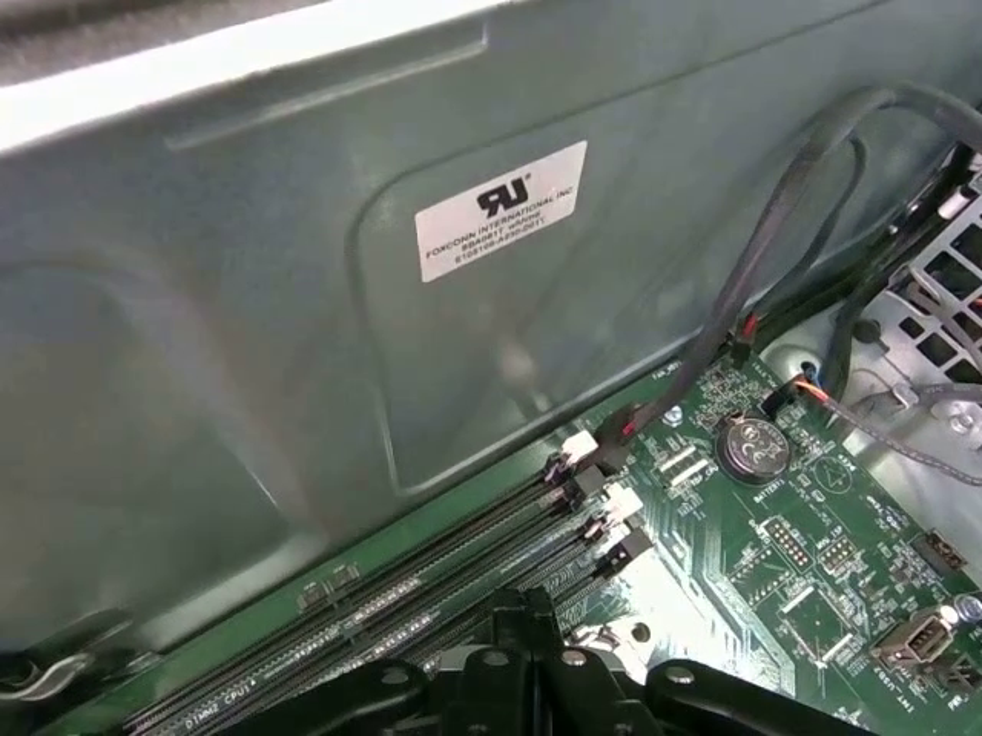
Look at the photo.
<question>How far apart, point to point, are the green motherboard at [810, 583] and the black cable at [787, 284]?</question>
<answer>approximately 11.1 centimetres</answer>
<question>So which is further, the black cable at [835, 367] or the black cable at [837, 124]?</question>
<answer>the black cable at [835, 367]</answer>
